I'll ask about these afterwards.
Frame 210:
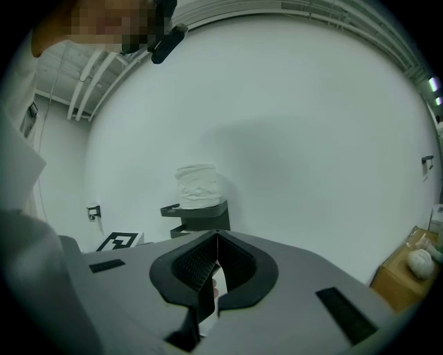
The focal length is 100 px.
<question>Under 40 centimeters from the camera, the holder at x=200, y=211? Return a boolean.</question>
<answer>True</answer>
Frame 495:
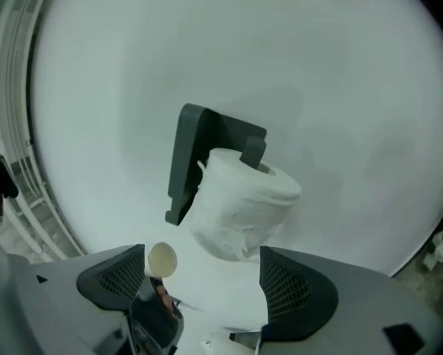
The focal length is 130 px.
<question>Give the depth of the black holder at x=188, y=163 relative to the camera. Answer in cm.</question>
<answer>12.8</answer>
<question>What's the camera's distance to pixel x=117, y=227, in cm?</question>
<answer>39.1</answer>
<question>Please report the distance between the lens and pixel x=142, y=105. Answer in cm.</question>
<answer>19.3</answer>
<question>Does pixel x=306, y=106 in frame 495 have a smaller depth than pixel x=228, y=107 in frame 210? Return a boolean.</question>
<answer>True</answer>
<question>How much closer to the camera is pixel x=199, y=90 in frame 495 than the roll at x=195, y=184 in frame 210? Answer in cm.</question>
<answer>5.4</answer>
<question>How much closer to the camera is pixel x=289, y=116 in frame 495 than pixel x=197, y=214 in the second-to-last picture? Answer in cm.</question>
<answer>5.7</answer>
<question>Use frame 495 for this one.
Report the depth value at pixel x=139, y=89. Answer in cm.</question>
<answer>18.2</answer>
